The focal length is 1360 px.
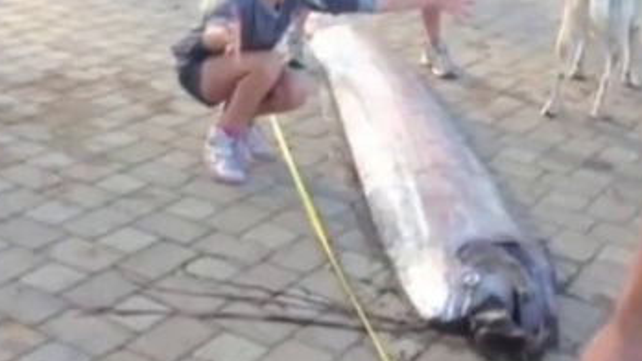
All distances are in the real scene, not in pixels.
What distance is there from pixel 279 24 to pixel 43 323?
1441mm

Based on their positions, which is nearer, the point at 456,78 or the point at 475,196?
the point at 475,196

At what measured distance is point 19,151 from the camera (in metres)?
4.31

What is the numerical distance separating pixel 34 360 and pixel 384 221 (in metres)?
1.09

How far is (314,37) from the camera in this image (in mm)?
5292

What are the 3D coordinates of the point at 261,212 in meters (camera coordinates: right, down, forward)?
(-0.17, 0.09, 3.89)

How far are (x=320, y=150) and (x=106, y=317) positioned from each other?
4.74 ft

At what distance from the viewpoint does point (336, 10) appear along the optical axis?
4405mm

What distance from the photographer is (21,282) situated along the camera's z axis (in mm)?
3345

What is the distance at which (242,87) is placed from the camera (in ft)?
13.7

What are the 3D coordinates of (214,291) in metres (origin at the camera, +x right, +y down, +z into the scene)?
(-0.26, 0.27, 3.34)

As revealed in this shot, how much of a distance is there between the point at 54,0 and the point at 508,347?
408cm

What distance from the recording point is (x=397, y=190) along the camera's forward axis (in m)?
3.71

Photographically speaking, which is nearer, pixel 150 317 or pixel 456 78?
pixel 150 317

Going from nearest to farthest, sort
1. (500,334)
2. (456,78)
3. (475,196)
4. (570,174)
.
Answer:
(500,334)
(475,196)
(570,174)
(456,78)

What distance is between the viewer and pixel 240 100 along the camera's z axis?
4173mm

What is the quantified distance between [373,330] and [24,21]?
135 inches

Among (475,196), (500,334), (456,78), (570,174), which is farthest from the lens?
(456,78)

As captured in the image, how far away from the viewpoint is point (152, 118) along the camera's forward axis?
4697 mm

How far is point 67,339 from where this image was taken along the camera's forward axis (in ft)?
10.0

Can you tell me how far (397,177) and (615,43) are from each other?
1579 mm

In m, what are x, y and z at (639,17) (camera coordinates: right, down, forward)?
(1.25, -0.64, 5.33)
